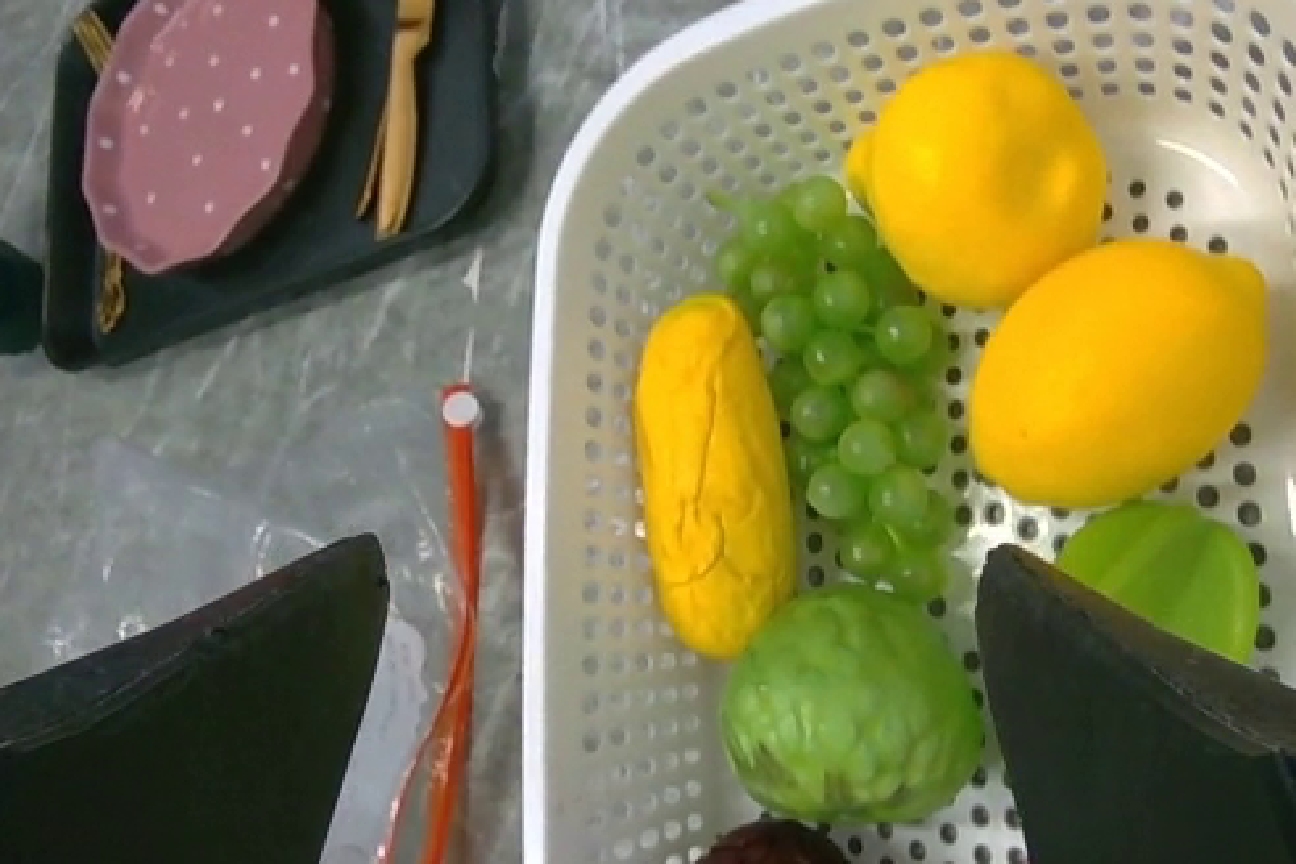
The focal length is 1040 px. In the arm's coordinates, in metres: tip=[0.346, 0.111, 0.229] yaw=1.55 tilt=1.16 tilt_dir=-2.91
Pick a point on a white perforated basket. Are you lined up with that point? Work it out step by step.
White perforated basket: at (1220, 54)
Where the gripper would land if lowered straight down: (1035, 624)
Offset right in the picture ≈ 0.073 m
Offset up in the picture ≈ 0.154 m
Picture right, in the arm's axes = (cos(yaw), sin(yaw)) = (cos(1.55), sin(1.55)) = (0.021, 1.000)
Picture up, in the arm's axes = (-sin(yaw), cos(yaw)) = (-1.000, 0.021)
Move = offset right * picture right + offset up * picture up = 0.073 * (0.021, 1.000) + 0.154 * (-1.000, 0.021) = (-0.152, 0.076) m
Target = tip + move = (0.346, 0.111) + (-0.152, 0.076) = (0.194, 0.187) m
Distance to move = sqrt((-0.152)^2 + 0.076^2) = 0.170 m
Lined up (within 0.02 m)? 0.170 >= 0.02, so no
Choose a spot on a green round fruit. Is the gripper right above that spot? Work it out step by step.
Green round fruit: at (852, 720)
Where the gripper would land if lowered straight down: (1035, 624)
Offset right in the picture ≈ -0.032 m
Offset up in the picture ≈ -0.028 m
Picture right, in the arm's axes = (cos(yaw), sin(yaw)) = (cos(1.55), sin(1.55)) = (0.021, 1.000)
Picture up, in the arm's axes = (-sin(yaw), cos(yaw)) = (-1.000, 0.021)
Move = offset right * picture right + offset up * picture up = -0.032 * (0.021, 1.000) + (-0.028) * (-1.000, 0.021) = (0.027, -0.033) m
Target = tip + move = (0.346, 0.111) + (0.027, -0.033) = (0.373, 0.078) m
Distance to move = sqrt(0.027^2 + (-0.033)^2) = 0.043 m
Lined up (within 0.02 m)? 0.043 >= 0.02, so no
